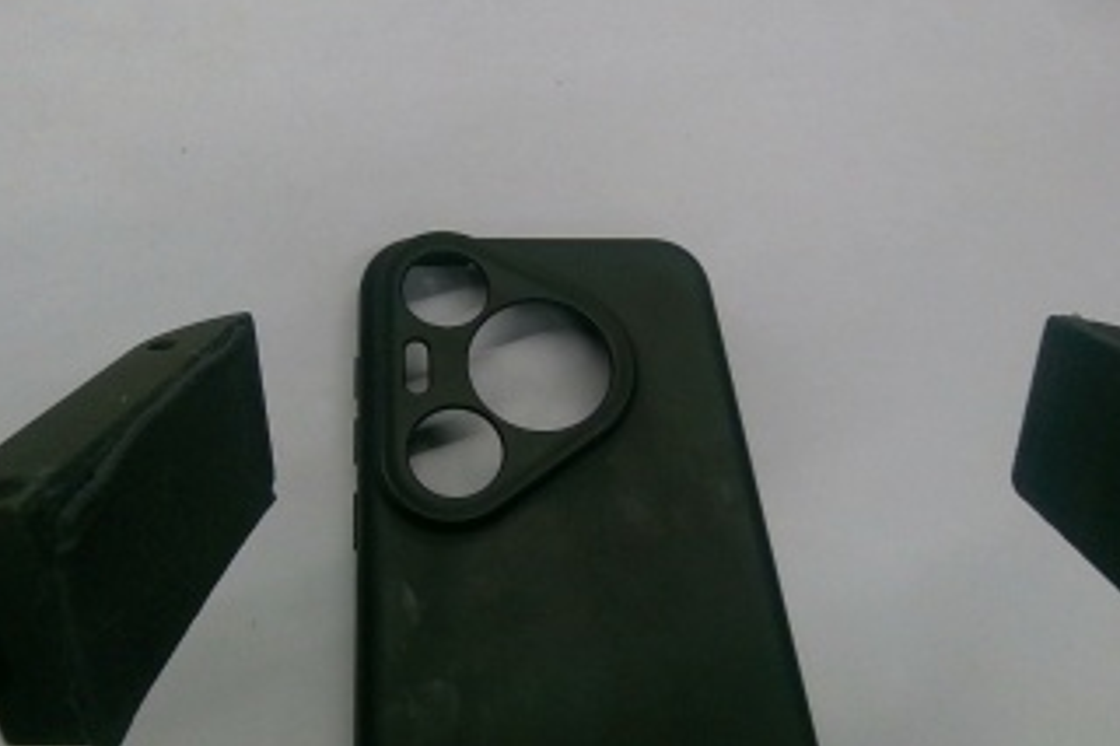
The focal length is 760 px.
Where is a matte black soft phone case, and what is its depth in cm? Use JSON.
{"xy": [572, 618], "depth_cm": 13.2}
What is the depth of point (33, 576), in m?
0.055
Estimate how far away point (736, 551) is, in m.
0.142
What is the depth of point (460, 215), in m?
0.182
